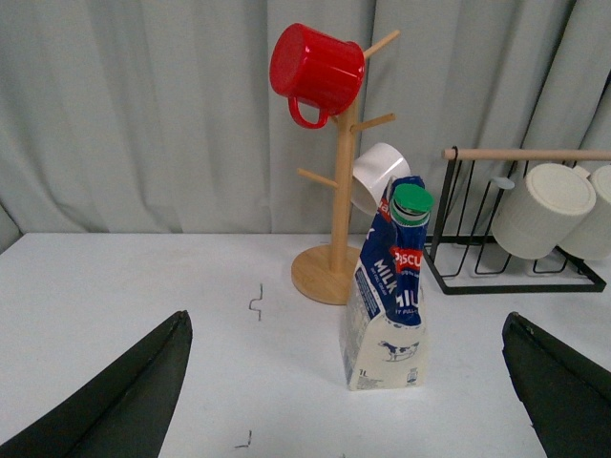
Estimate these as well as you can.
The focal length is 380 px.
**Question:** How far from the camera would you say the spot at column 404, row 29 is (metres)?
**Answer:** 0.431 metres

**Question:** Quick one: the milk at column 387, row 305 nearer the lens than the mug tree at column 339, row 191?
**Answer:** Yes

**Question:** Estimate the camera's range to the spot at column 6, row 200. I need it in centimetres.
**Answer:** 57.6 centimetres

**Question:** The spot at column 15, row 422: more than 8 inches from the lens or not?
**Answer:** Yes

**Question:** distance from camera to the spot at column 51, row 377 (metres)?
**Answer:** 0.387 metres

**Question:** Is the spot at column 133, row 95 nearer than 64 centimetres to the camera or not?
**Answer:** Yes

